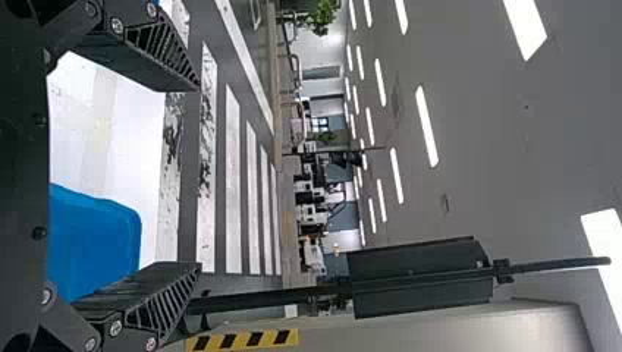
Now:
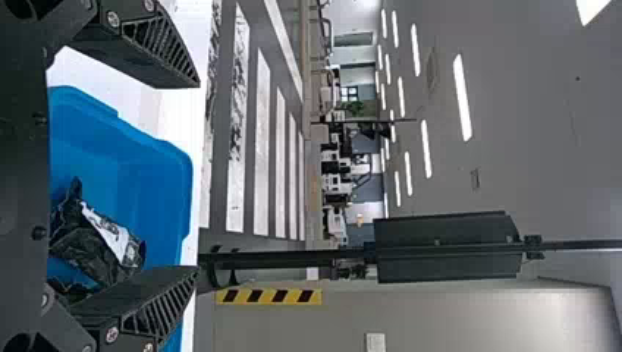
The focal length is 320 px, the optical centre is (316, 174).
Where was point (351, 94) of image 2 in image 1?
[322, 125]
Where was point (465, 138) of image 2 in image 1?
[432, 165]
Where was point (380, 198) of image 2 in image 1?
[356, 226]
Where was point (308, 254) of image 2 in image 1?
[284, 293]
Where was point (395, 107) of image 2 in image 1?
[365, 136]
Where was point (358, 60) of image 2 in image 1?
[327, 92]
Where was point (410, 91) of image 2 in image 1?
[377, 121]
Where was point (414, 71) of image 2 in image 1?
[380, 101]
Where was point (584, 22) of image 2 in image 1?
[526, 58]
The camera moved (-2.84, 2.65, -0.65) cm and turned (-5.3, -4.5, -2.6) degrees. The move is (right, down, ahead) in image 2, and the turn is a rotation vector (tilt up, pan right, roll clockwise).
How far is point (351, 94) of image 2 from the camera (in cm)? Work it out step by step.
Same point in image 1: (322, 125)
Lens distortion: small
Without the rotation = (322, 125) rotated by (5.3, 4.5, 2.6) degrees = (351, 95)
Shift in y = 95 - 94 = 1 px, too small to triangulate
Depth ~ 773.4 cm
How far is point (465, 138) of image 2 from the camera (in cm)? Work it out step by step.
Same point in image 1: (432, 165)
Lens distortion: small
Without the rotation = (432, 165) rotated by (5.3, 4.5, 2.6) degrees = (463, 141)
Shift in y = 141 - 138 = 3 px, too small to triangulate
Depth ~ 447.5 cm
